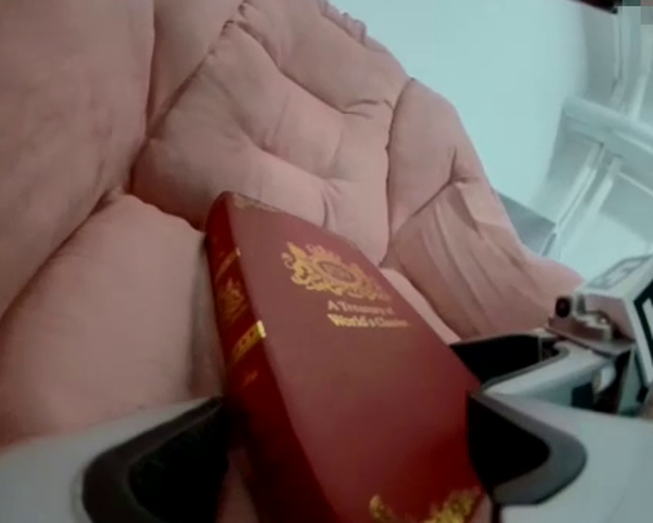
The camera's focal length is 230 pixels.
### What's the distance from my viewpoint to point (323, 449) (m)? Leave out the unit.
0.06

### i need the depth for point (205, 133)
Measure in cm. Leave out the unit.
22

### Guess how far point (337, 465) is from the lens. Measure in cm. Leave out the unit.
6

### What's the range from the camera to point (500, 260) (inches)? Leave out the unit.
10

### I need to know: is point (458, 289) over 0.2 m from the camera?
yes

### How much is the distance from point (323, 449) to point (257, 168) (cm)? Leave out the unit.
29

